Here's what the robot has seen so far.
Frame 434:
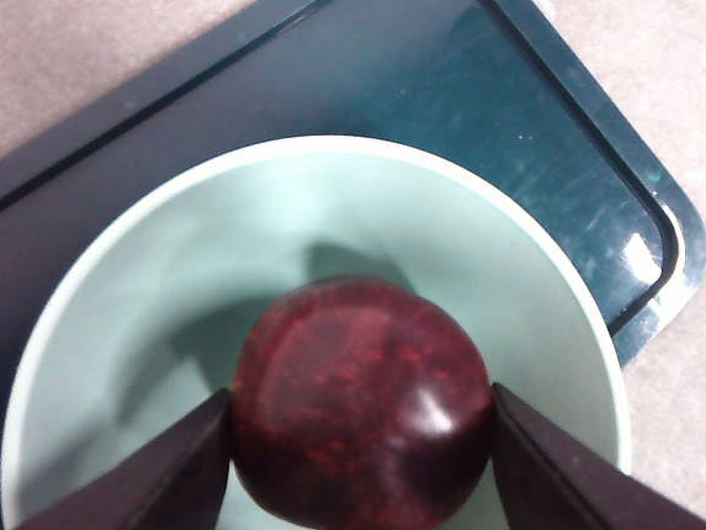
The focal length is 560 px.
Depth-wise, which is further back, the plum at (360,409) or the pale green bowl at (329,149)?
The pale green bowl sits farther back.

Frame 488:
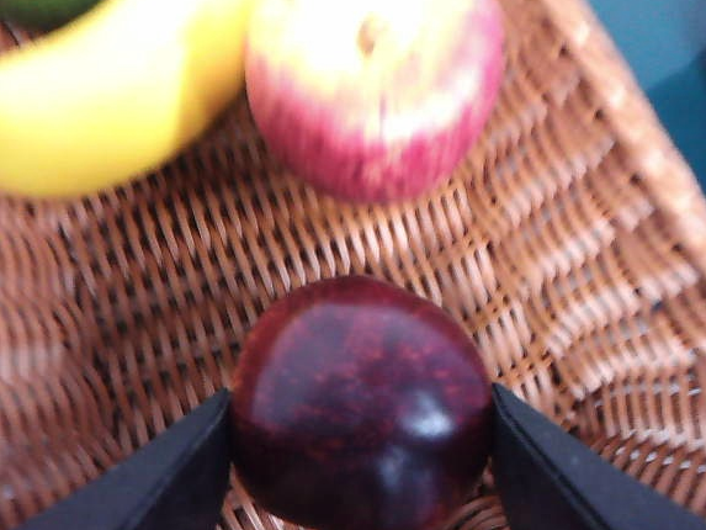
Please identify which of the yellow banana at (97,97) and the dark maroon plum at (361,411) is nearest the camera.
It looks like the dark maroon plum is nearer.

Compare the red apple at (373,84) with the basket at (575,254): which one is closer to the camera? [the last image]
I'd say the red apple.

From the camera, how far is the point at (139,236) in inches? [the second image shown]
Maybe 7.2in.

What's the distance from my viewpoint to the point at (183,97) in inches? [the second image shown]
6.1in, roughly.

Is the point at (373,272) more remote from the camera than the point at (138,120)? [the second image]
Yes.

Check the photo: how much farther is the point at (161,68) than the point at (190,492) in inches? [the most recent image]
It's 2.2in deeper.

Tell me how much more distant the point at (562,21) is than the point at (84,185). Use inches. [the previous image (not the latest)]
It's 1.6in farther away.

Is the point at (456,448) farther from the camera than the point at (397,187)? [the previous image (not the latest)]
No.

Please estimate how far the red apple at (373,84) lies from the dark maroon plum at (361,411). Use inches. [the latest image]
Roughly 3.0in.

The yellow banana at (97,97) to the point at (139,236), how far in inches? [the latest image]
roughly 2.2in

